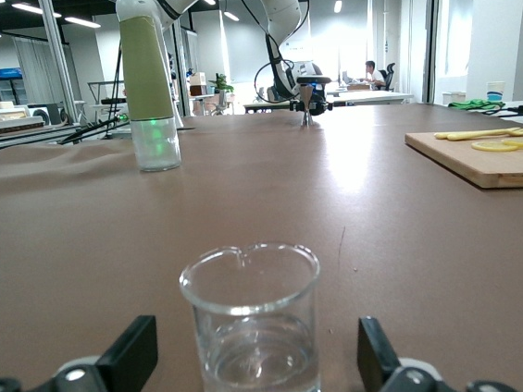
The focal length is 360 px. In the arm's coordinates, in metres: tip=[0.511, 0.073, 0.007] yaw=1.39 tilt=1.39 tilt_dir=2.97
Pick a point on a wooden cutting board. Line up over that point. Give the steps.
Wooden cutting board: pixel (519, 167)
Spot straight below the gripper: (264, 349)
Offset right in the picture ≈ 0.277 m
Offset up in the picture ≈ 0.247 m
Picture right, in the arm's axes = (cos(yaw), sin(yaw)) = (cos(1.39), sin(1.39)) = (0.180, 0.984)
Picture up, in the arm's axes = (-sin(yaw), cos(yaw)) = (-0.984, 0.180)
Move = offset right × picture right + offset up × picture up = 0.277 × (0.180, 0.984) + 0.247 × (-0.984, 0.180) = (-0.193, 0.317) m
New position = tip + move = (0.511, 0.073) + (-0.193, 0.317) = (0.318, 0.390) m
Length of the move = √((-0.193)² + 0.317²) = 0.371 m
Lined up before the move (within 0.02 m)? 0.371 ≥ 0.02, so no
